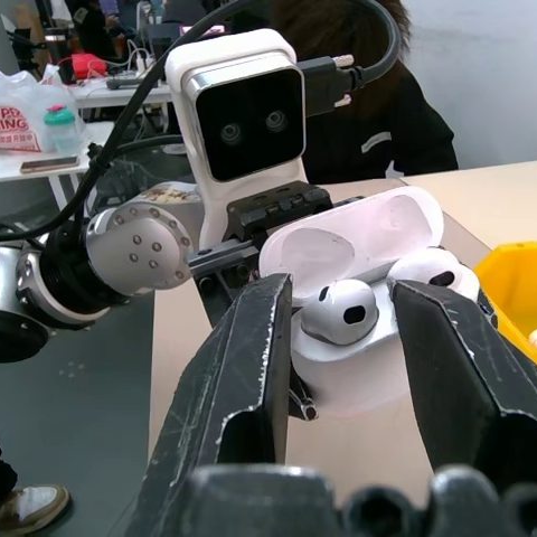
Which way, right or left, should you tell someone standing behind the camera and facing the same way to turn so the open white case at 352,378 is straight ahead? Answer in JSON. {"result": "right"}
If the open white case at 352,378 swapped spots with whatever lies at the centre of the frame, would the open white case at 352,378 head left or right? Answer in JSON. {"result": "left"}
